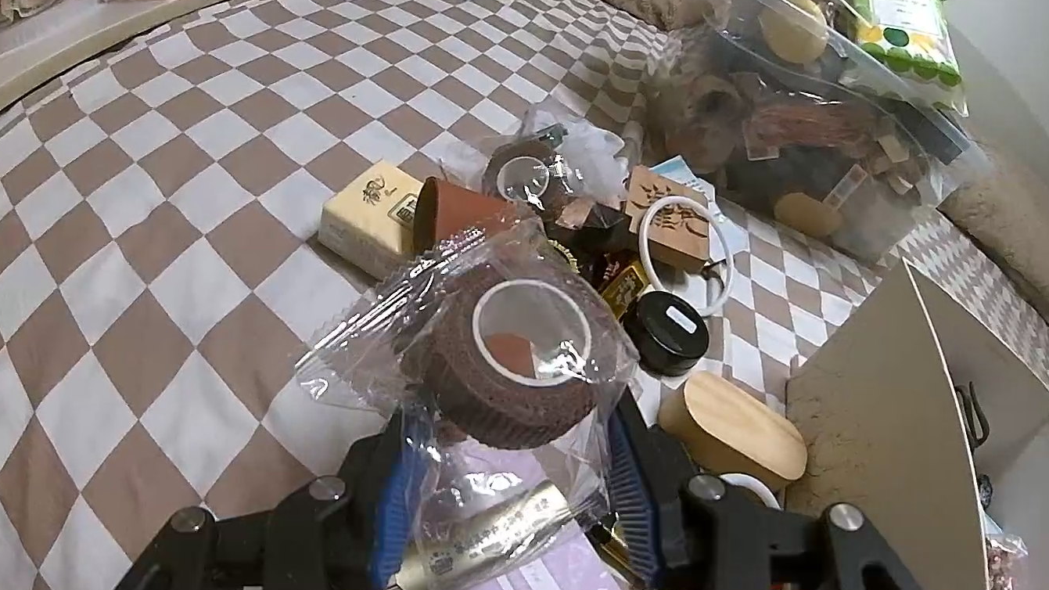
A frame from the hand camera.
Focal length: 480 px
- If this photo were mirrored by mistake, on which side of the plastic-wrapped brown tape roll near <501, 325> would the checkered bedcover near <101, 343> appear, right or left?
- Right.
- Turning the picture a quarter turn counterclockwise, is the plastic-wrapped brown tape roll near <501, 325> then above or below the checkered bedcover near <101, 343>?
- Above.
